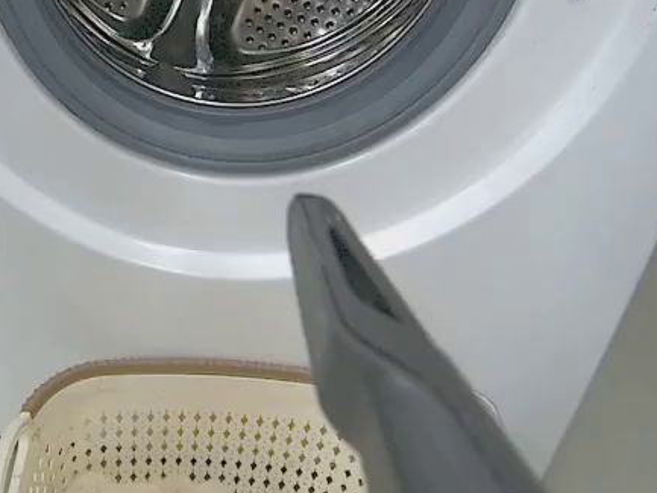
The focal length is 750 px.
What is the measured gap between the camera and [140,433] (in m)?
0.605

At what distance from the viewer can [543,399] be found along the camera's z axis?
26.00 inches

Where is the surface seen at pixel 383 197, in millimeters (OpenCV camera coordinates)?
(36, -34, 550)

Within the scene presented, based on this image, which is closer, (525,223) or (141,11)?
(525,223)

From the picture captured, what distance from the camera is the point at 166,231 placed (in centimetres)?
54.8

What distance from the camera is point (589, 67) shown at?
50.8 cm

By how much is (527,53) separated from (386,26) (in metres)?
0.091

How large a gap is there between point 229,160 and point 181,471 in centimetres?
27.6

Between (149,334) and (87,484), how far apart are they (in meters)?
0.128

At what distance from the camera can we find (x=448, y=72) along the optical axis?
0.504 m

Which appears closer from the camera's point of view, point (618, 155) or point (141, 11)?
point (618, 155)

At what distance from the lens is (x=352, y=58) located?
1.731 feet

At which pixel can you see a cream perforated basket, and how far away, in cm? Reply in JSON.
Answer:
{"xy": [167, 410], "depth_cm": 60.4}

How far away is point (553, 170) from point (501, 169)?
0.104 feet

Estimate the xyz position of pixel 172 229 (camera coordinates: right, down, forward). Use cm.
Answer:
(-11.7, -1.1, 54.9)

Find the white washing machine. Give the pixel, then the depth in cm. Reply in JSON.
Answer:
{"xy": [559, 150], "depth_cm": 52.2}

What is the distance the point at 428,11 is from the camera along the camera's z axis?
49.9cm

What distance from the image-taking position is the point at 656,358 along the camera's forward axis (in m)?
0.958

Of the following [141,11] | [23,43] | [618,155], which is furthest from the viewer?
[141,11]
